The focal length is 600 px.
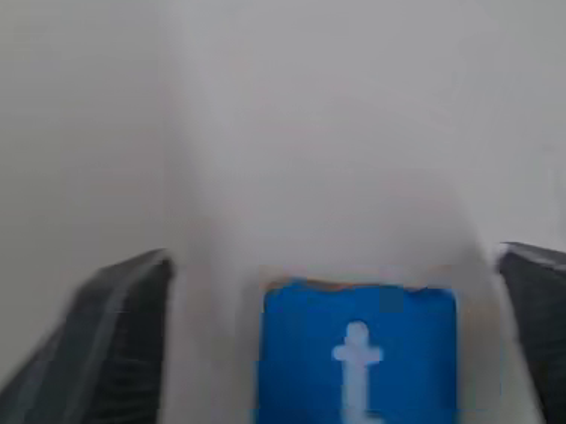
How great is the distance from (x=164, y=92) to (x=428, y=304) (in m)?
0.071

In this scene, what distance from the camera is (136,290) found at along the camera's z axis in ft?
0.258

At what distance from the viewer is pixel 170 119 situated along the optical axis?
12.5 cm

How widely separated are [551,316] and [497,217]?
0.117ft

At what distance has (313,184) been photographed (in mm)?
119

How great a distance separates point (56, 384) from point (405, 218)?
74 mm

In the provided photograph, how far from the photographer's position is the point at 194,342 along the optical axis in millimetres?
107

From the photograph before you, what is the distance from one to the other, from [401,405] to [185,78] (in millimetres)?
80

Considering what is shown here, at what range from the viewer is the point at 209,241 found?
0.115 meters

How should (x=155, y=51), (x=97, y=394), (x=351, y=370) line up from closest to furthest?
(x=97, y=394) < (x=351, y=370) < (x=155, y=51)

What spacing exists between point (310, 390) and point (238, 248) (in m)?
0.033

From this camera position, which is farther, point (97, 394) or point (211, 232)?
point (211, 232)

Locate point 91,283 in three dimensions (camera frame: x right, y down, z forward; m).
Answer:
(-0.026, 0.010, 0.077)

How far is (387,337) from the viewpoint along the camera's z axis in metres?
0.096

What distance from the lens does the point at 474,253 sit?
0.373ft

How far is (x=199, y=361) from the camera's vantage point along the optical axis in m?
0.105

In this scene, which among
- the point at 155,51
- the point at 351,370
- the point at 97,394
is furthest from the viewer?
the point at 155,51

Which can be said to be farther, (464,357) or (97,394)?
(464,357)

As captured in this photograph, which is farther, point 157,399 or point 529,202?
point 529,202

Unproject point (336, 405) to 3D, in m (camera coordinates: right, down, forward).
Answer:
(0.008, 0.030, 0.092)

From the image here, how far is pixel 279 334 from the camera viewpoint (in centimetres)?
9.6

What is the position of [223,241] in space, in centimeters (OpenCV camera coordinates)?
(-1.2, 0.6, 11.5)

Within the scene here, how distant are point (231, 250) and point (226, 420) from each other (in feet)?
0.104
